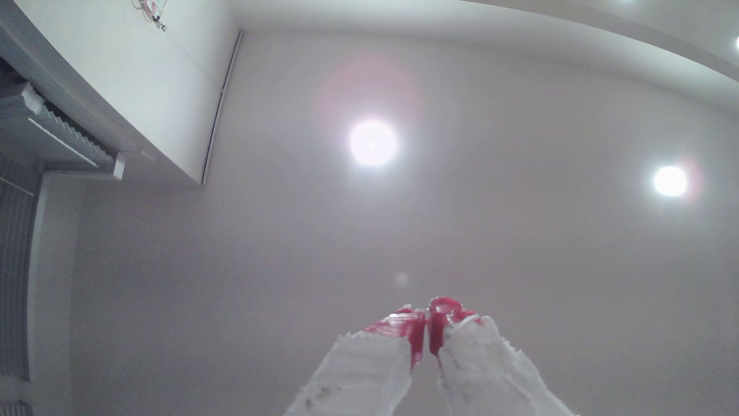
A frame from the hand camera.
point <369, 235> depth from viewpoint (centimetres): 70.1
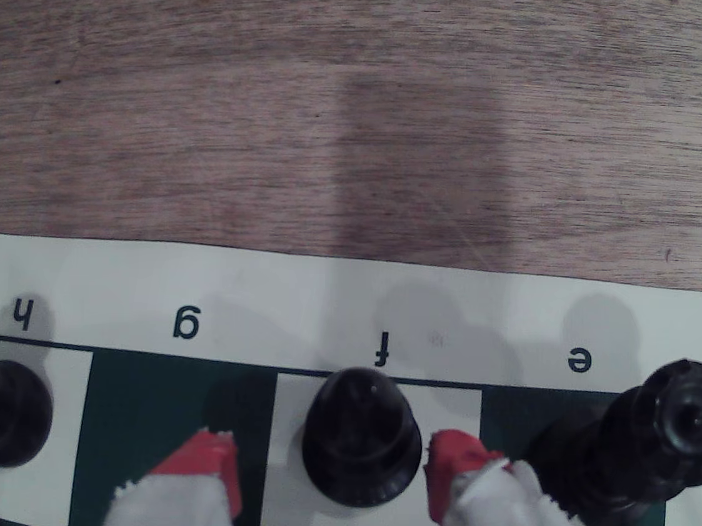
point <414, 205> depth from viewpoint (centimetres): 15.5
